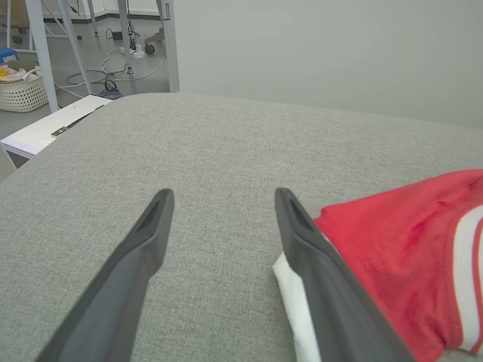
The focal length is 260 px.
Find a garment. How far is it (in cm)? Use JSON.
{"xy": [440, 241], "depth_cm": 16.0}
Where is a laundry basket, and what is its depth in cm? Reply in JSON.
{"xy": [17, 95], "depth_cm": 107.0}
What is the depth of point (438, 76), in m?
0.522
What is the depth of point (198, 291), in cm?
17.7
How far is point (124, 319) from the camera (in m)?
0.063
